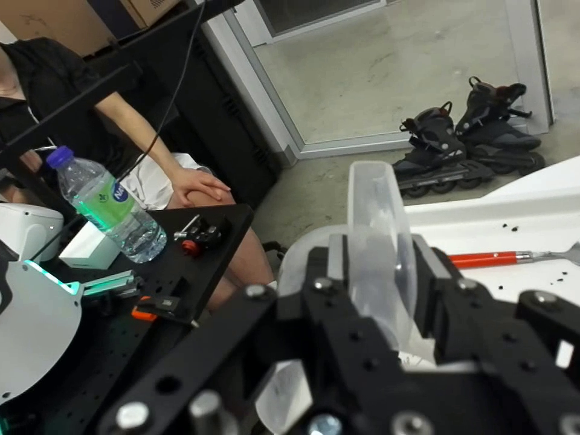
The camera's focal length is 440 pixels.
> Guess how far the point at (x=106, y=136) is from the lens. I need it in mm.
1499 millimeters.
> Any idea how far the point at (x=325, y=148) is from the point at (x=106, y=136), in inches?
56.2 inches.
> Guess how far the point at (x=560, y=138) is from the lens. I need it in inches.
68.1 inches.
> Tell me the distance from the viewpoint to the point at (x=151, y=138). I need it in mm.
1470 millimeters.
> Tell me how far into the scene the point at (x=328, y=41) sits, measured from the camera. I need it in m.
3.900 meters.
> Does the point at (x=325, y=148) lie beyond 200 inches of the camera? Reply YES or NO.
NO.
